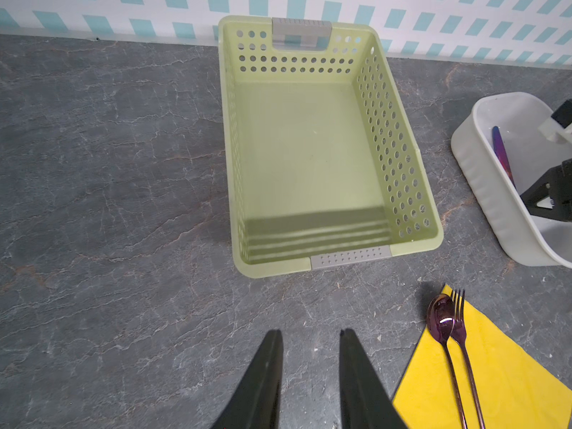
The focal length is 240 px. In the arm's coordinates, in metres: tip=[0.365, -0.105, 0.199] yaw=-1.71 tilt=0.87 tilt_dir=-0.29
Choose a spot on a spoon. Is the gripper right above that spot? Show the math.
Spoon: at (440, 310)
Where the gripper would land: (277, 325)
Error right in the picture ≈ 0.194 m
Error up in the picture ≈ 0.013 m
Picture right, in the arm's axes = (cos(yaw), sin(yaw)) = (cos(-1.71), sin(-1.71)) = (-0.139, -0.990)
Picture up, in the arm's axes = (-sin(yaw), cos(yaw)) = (0.990, -0.139)
Move = error right * picture right + error up * picture up = 0.194 * (-0.139, -0.990) + 0.013 * (0.990, -0.139) = (-0.014, -0.194) m
New position = tip + move = (0.365, -0.105) + (-0.014, -0.194) = (0.351, -0.299) m
Distance to move = sqrt((-0.014)^2 + (-0.194)^2) = 0.195 m
Lined up (within 0.02 m)? 0.195 >= 0.02, so no
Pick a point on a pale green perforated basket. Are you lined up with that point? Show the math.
Pale green perforated basket: at (333, 201)
Where the gripper would land: (277, 325)
Error right in the picture ≈ 0.068 m
Error up in the picture ≈ 0.142 m
Picture right, in the arm's axes = (cos(yaw), sin(yaw)) = (cos(-1.71), sin(-1.71)) = (-0.139, -0.990)
Picture up, in the arm's axes = (-sin(yaw), cos(yaw)) = (0.990, -0.139)
Move = error right * picture right + error up * picture up = 0.068 * (-0.139, -0.990) + 0.142 * (0.990, -0.139) = (0.131, -0.087) m
New position = tip + move = (0.365, -0.105) + (0.131, -0.087) = (0.496, -0.192) m
Distance to move = sqrt(0.131^2 + (-0.087)^2) = 0.157 m
Lined up (within 0.02 m)? 0.157 >= 0.02, so no
